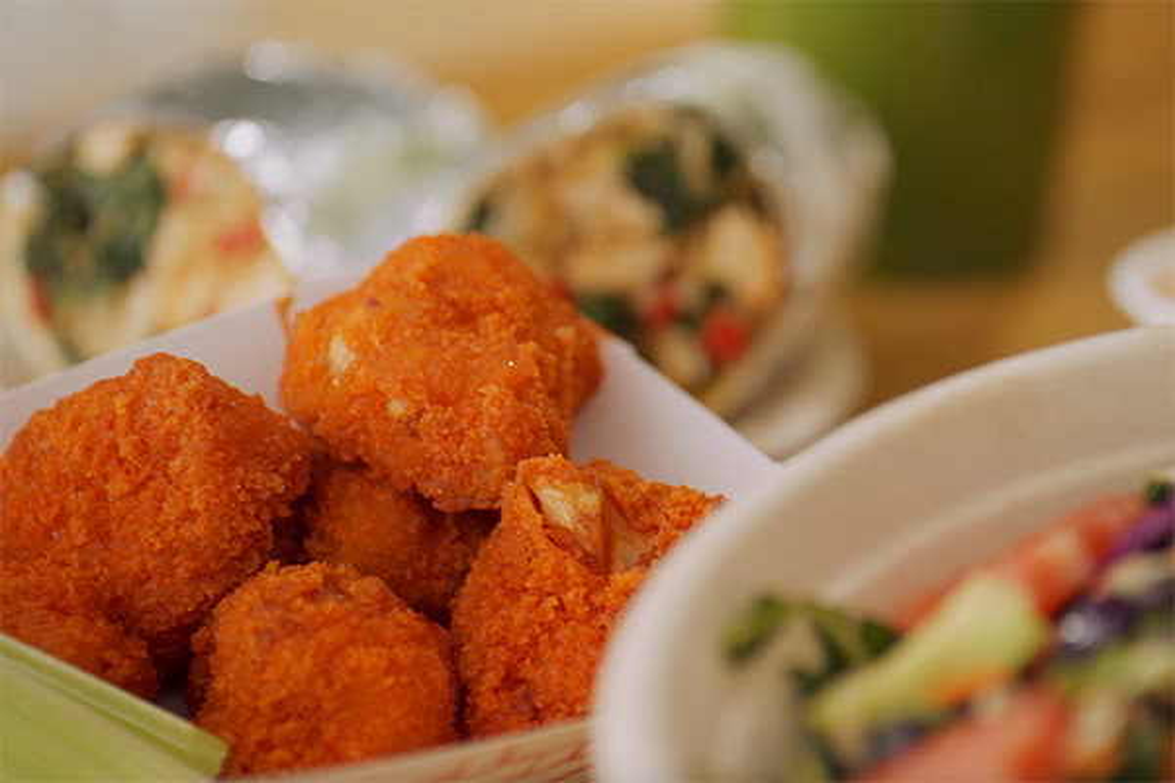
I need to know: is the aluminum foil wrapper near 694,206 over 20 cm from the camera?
Yes.
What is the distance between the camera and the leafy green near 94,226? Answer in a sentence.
Looking through the camera, the leafy green near 94,226 is about 38.0 cm away.
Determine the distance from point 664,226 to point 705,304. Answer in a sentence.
The segment joining point 664,226 and point 705,304 has a length of 1.9 cm.
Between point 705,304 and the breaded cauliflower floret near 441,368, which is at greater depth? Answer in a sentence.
Between point 705,304 and the breaded cauliflower floret near 441,368, the object deeper in the scene is point 705,304.
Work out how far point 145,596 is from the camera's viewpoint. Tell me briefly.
Point 145,596 sits 22.1 cm from the camera.
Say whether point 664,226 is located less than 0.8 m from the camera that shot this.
Yes.
